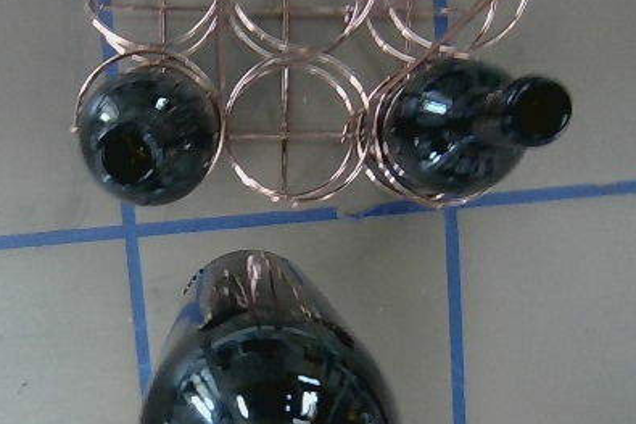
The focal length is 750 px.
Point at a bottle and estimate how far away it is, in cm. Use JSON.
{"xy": [459, 123], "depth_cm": 36.4}
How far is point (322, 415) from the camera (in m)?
0.184
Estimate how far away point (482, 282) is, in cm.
56.2
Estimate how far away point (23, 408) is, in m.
0.572
